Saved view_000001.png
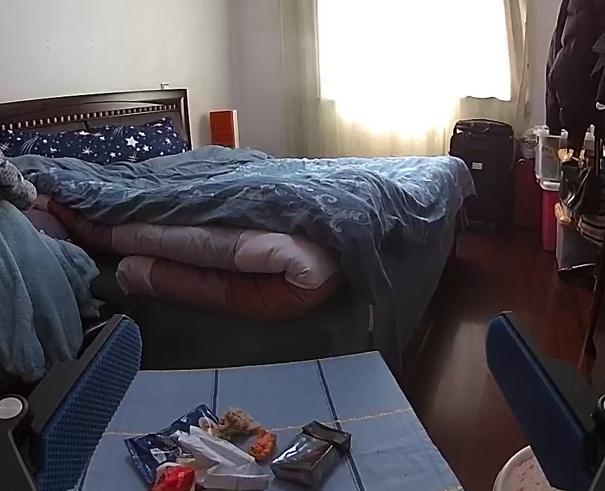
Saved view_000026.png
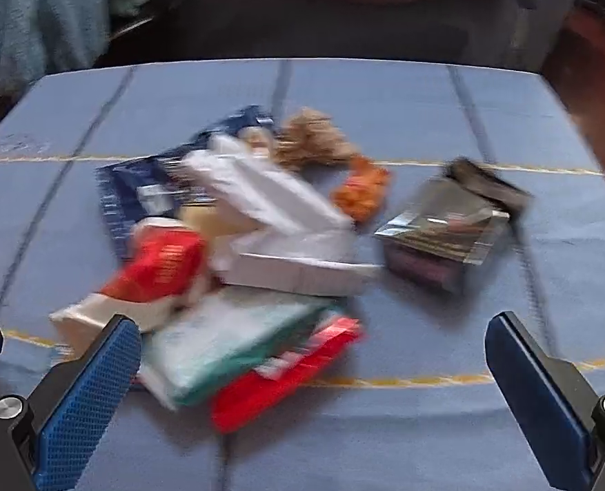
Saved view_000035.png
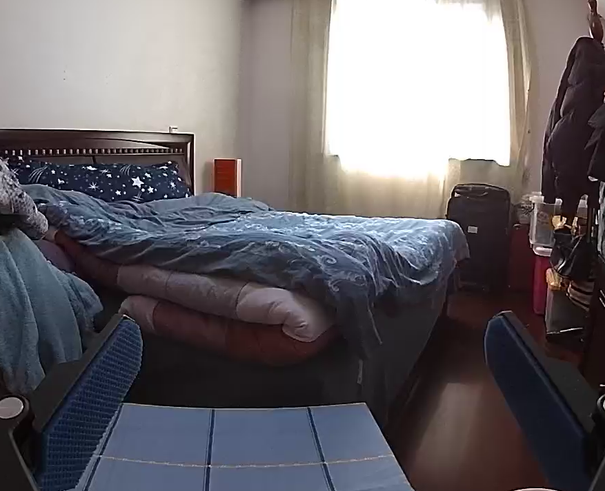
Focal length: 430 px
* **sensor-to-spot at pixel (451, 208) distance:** 2.86 m.
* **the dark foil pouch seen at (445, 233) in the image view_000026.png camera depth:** 0.21 m.
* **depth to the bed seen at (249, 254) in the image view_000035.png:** 0.90 m.
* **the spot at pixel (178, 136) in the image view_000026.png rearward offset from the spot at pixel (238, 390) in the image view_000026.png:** 0.15 m.
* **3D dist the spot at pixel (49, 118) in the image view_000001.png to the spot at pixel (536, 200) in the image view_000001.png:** 3.16 m.
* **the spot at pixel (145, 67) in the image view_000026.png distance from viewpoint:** 0.40 m.
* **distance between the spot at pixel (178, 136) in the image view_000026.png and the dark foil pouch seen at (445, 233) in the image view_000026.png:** 0.22 m.
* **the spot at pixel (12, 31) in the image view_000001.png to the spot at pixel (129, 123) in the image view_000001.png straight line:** 1.05 m.
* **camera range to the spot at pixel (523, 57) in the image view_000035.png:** 2.64 m.
